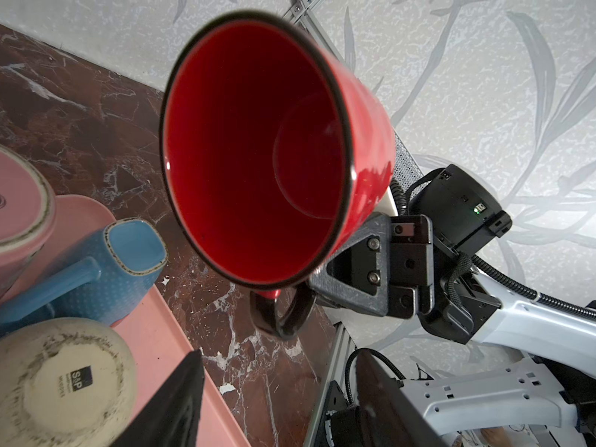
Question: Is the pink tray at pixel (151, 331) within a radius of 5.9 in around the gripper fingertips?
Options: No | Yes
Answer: No

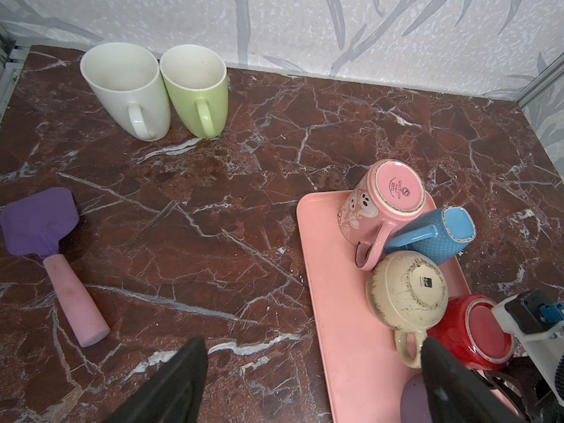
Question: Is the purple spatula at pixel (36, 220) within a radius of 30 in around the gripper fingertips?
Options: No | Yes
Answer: Yes

